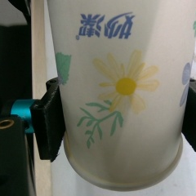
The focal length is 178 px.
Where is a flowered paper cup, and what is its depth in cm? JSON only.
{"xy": [125, 82], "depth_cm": 6.9}
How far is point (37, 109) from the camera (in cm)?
8.0
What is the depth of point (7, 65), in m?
0.289
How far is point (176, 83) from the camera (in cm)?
7.5
